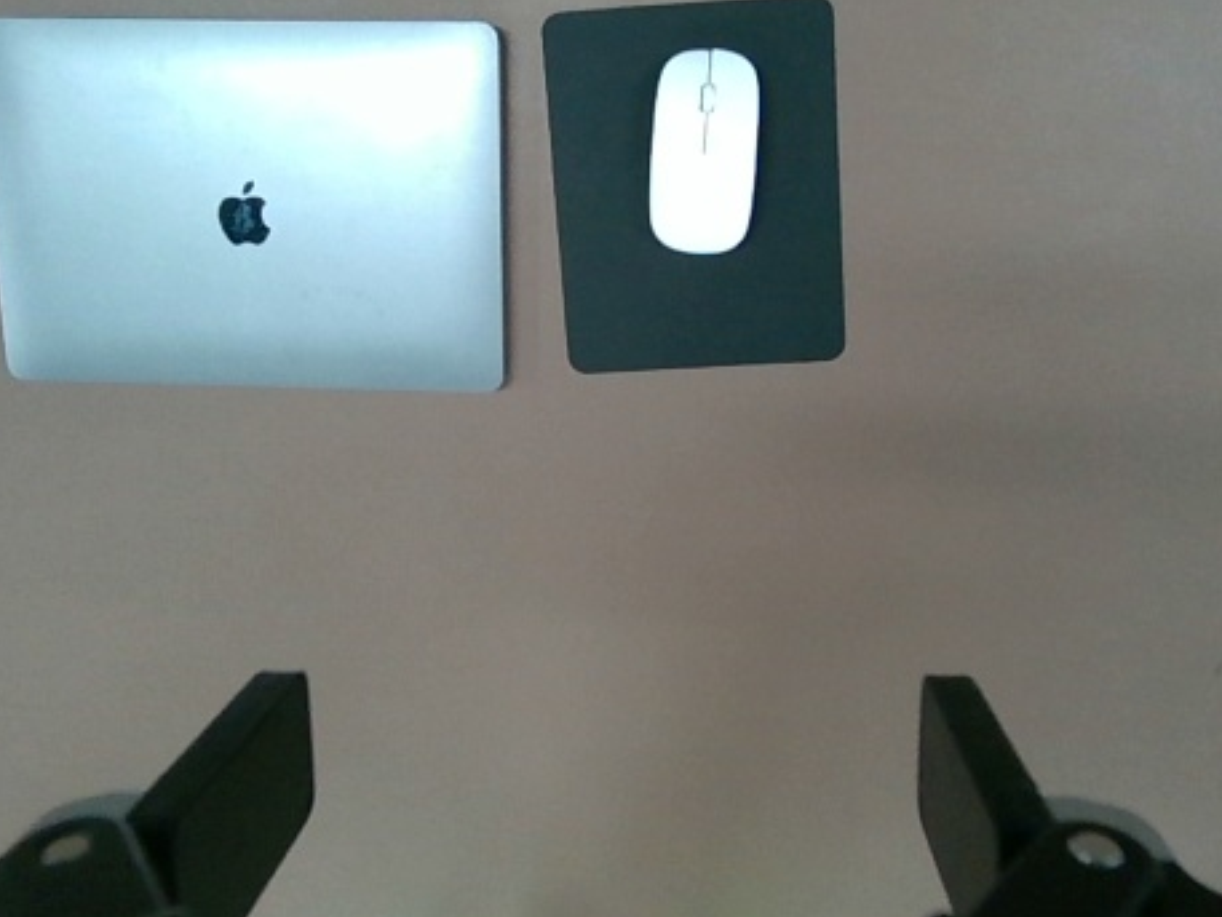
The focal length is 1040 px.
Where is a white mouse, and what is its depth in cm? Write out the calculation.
Position in the image: (709, 86)
Edges: (698, 253), (710, 50)
Size in the image = sqrt((710 - 698)**2 + (253 - 50)**2) = 203 px
True size ~ 11.3 cm
Distance from the camera = focal length * true size / size in the image = 1040 * 11.3 / 203 = 57.9 cm
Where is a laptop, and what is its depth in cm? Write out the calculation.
Position in the image: (233, 204)
Edges: (237, 22), (237, 383)
Size in the image = 383 - 22 = 361 px
True size ~ 21.1 cm
Distance from the camera = focal length * true size / size in the image = 1040 * 21.1 / 361 = 60.8 cm
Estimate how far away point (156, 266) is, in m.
0.611
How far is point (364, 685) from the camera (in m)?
0.666
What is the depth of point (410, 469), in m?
0.638
